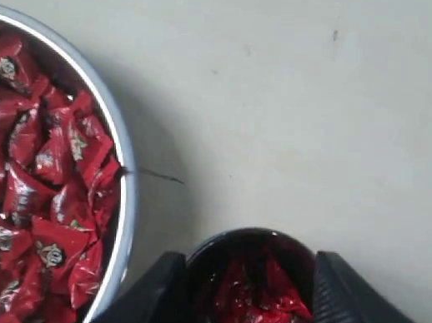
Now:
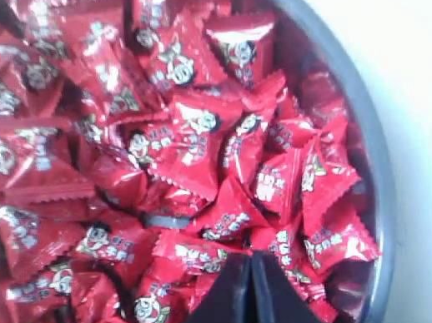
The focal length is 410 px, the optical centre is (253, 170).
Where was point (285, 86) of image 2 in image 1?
[52, 86]
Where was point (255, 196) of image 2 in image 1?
[36, 171]
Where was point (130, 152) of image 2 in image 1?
out of view
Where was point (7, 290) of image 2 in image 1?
out of view
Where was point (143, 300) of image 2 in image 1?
out of view
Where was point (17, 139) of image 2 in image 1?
out of view
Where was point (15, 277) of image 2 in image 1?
out of view
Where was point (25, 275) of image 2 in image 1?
out of view
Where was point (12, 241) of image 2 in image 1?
out of view
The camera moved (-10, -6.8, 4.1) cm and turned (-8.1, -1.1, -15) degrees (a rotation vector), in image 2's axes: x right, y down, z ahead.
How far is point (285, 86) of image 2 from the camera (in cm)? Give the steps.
Match in image 1: (52, 86)
Lens distortion: small
Without the rotation = (52, 86) rotated by (8.1, 1.1, 15) degrees = (89, -26)
Disparity in x = 89 - 285 = -196 px
Pixels from centre = 89 - 253 = -164 px
Depth = (focal length * move right - pixels from centre * move ahead) / disparity = (410 * (-10) - (-164) * 4.1) / (-196) = (-4100 - (-672.4)) / (-196) = -3427.6 / (-196) = 17.5 cm
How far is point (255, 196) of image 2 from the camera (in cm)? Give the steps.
Match in image 1: (36, 171)
Lens distortion: small
Without the rotation = (36, 171) rotated by (8.1, 1.1, 15) degrees = (57, 58)
Disparity in x = 57 - 255 = -198 px
Pixels from centre = 57 - 253 = -196 px
Depth = (focal length * move right - pixels from centre * move ahead) / disparity = (410 * (-10) - (-196) * 4.1) / (-198) = (-4100 - (-803.6)) / (-198) = -3296.4 / (-198) = 16.6 cm
